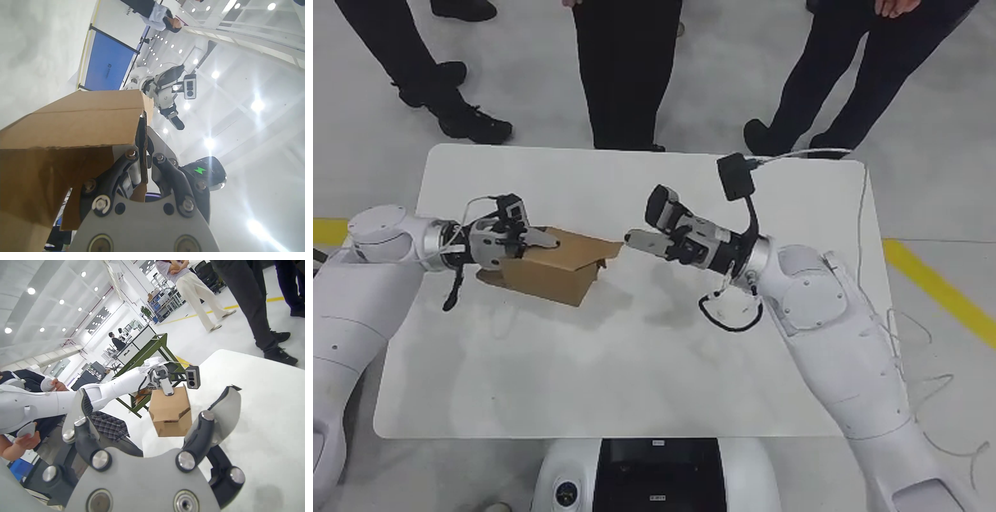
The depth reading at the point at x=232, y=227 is 3.06 meters.
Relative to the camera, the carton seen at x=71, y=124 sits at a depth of 0.08 meters.
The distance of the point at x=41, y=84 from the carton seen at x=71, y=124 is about 0.38 meters.
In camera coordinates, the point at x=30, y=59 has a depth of 0.23 meters.
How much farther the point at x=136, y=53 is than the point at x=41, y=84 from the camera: 2.33 meters.
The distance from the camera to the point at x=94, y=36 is 2.31 meters.
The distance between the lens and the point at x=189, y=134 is 4.70 meters.
